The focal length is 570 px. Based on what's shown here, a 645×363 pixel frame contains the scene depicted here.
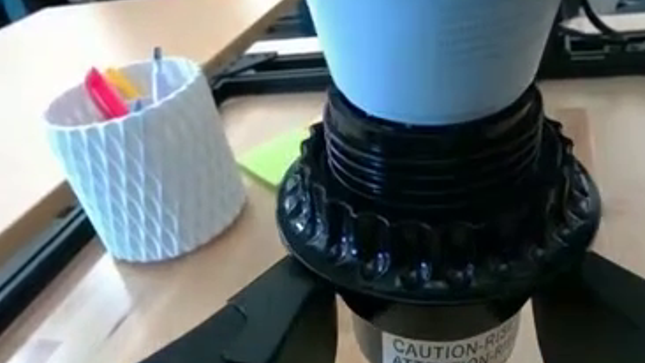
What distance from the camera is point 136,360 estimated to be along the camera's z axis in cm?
37.9

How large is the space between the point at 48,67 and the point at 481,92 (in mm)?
1125

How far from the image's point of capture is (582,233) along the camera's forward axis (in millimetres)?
82

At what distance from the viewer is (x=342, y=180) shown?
0.280 ft

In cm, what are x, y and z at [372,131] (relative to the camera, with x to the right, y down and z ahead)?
(0.7, -0.7, 7.7)

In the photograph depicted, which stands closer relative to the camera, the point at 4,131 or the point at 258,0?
the point at 4,131

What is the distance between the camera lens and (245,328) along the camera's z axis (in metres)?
0.069

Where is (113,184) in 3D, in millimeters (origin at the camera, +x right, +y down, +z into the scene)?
(-143, 1, 415)

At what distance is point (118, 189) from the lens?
0.417 meters

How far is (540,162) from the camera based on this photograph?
8.3 cm

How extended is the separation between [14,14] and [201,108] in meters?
2.675

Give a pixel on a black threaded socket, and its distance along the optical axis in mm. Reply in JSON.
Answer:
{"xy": [439, 205], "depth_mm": 78}

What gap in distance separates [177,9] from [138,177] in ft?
2.997

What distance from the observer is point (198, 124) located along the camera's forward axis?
42.7 cm

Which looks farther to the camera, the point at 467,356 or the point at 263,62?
the point at 263,62

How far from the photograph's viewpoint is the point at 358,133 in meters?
0.079

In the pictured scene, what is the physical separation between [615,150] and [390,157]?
0.432m

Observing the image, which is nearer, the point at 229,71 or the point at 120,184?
the point at 120,184
